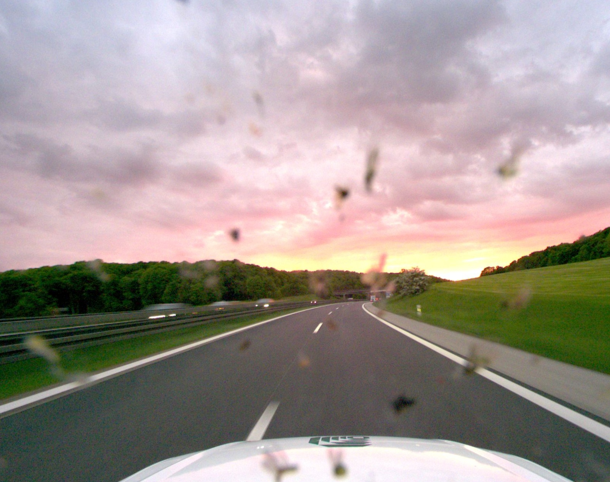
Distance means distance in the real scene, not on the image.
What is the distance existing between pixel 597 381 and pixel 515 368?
57.4 inches

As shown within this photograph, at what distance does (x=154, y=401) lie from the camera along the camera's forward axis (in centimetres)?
551

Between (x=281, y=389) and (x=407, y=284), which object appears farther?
(x=407, y=284)

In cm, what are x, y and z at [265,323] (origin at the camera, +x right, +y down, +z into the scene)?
(-234, 499, 2244)

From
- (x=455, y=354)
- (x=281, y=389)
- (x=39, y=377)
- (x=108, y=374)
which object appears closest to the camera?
(x=281, y=389)

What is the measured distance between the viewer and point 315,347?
10946 millimetres

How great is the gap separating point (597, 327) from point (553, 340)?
2.52m

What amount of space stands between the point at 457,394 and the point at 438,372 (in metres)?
1.54

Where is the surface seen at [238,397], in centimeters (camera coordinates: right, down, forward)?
(-100, 233, 545)

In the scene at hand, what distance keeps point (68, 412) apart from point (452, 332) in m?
13.2

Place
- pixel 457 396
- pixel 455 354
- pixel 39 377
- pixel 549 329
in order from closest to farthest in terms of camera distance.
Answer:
pixel 457 396 < pixel 39 377 < pixel 455 354 < pixel 549 329

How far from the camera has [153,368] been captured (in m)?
8.14

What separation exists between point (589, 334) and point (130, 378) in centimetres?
1170

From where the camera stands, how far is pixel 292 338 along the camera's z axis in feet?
44.5

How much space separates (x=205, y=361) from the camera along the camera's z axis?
9.05 m

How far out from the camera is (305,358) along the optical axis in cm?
896

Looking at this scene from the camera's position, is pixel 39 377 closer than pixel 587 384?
No

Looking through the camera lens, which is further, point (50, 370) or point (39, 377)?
point (50, 370)

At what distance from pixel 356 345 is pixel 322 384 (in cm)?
506

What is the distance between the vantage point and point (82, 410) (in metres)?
5.10

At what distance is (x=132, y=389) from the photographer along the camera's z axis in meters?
6.37

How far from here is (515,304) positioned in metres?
17.8

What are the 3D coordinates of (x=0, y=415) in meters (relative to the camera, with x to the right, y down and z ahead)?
(-4.04, 2.31, 5.00)
